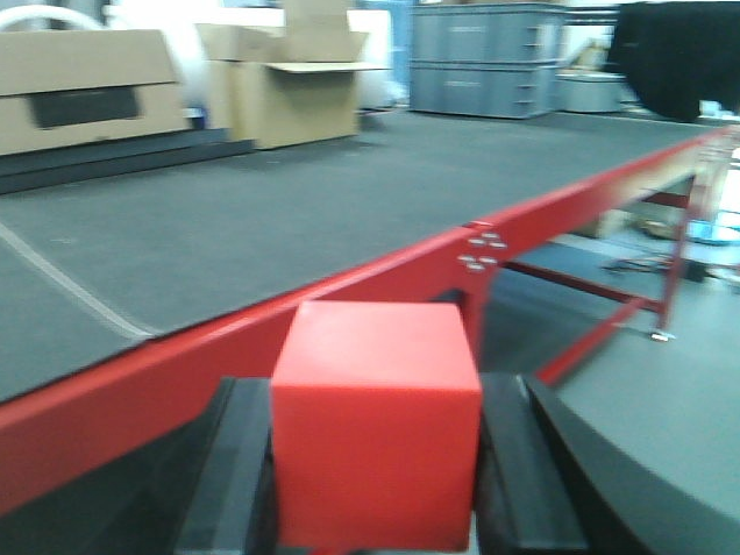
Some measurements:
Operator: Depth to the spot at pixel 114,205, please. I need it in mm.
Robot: 1131 millimeters
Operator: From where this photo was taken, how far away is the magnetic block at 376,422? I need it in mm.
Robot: 97 millimeters
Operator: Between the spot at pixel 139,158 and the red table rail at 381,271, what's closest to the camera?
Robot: the red table rail at 381,271
